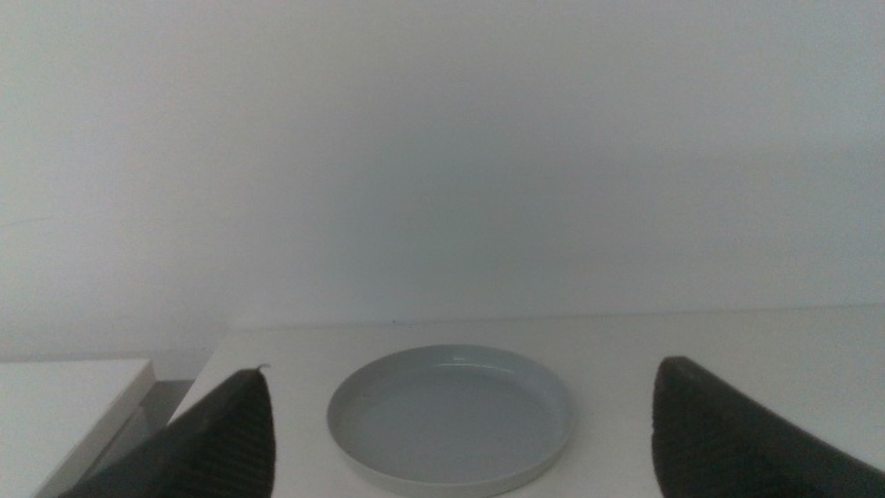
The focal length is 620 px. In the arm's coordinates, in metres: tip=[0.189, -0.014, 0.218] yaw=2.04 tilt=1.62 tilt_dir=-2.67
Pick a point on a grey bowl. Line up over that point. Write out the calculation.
Grey bowl: pixel (451, 418)
Spot straight below the gripper: below the image
Error right in the image ≈ 0.002 m
Error up in the image ≈ 0.309 m
Image right, in the arm's axes = (cos(yaw), sin(yaw)) = (cos(2.04), sin(2.04)) = (-0.452, 0.892)
Image up, in the arm's axes = (-sin(yaw), cos(yaw)) = (-0.892, -0.452)
Move = error right · image right + error up · image up = 0.002 · (-0.452, 0.892) + 0.309 · (-0.892, -0.452) = (-0.277, -0.138) m
Goal = tip + move = (0.189, -0.014) + (-0.277, -0.138) = (-0.088, -0.152) m
Length of the move = √((-0.277)² + (-0.138)²) = 0.309 m
Lined up before moving (within 0.02 m)? 0.309 ≥ 0.02, so no
